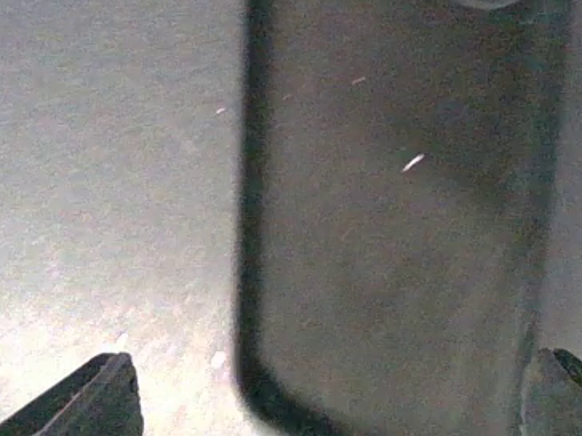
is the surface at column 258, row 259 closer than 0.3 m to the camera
yes
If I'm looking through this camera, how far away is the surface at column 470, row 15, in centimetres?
13.8 cm
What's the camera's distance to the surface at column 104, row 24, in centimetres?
16.2 cm
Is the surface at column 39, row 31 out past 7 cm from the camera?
yes
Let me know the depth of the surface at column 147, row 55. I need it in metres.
0.161 m
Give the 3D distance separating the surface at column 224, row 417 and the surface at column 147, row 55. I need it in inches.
4.0 in
